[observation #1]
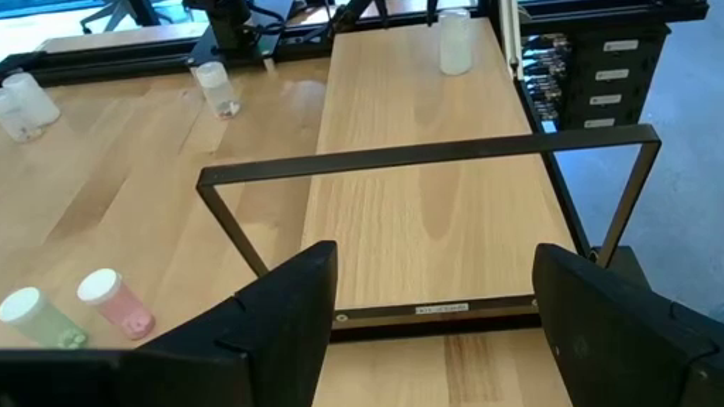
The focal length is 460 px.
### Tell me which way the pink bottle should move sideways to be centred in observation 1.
Right

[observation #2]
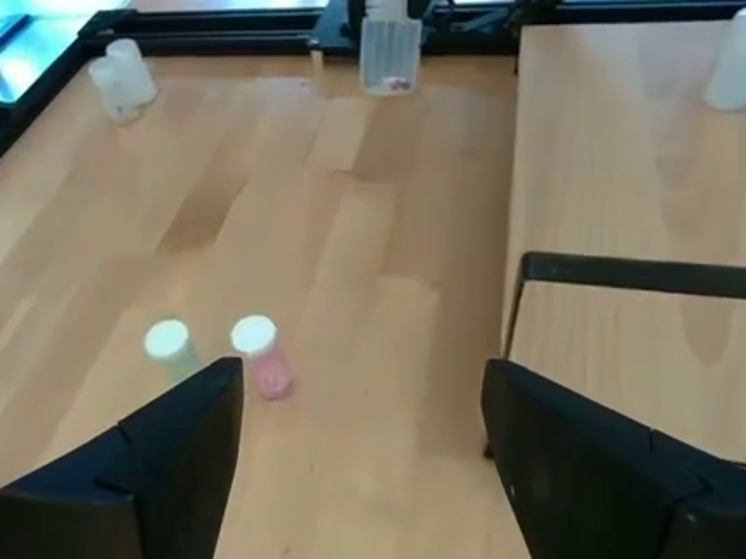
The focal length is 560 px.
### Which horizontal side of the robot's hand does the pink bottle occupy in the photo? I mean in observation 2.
Left

